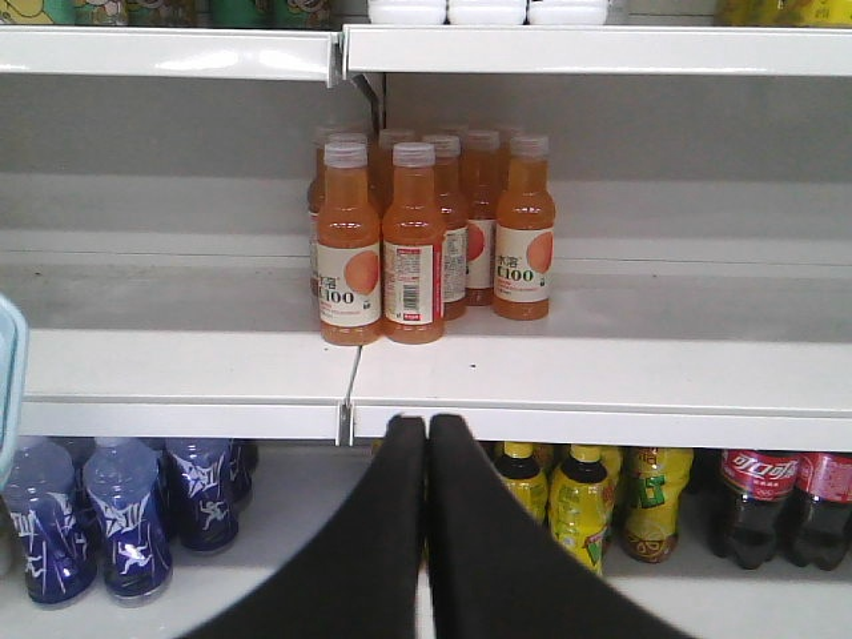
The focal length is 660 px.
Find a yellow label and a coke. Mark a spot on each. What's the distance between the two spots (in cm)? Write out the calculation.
Yellow label: pixel (575, 506), depth ≈ 67.5 cm
Coke: pixel (759, 478), depth ≈ 73.8 cm
Difference across the image ≈ 21.8 cm
Depth difference = 73.8 - 67.5 = 6.3 cm
Straight-line distance = √(difference across the image² + depth difference²) = √(21.8² + 6.3²) = 22.7 cm
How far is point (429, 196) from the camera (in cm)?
63.2
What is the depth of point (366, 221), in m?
0.63
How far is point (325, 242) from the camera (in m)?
0.63
